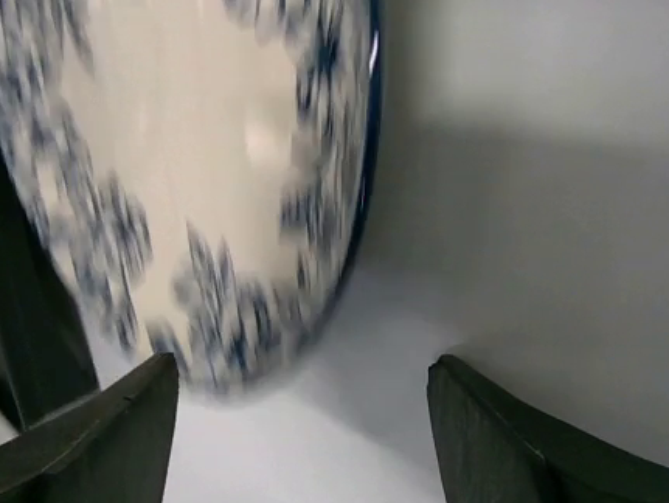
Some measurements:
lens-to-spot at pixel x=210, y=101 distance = 17.3 centimeters
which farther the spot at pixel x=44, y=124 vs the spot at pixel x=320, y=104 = The spot at pixel x=44, y=124
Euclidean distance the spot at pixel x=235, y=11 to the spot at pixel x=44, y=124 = 13.0 centimeters
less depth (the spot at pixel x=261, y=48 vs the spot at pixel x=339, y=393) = The spot at pixel x=261, y=48
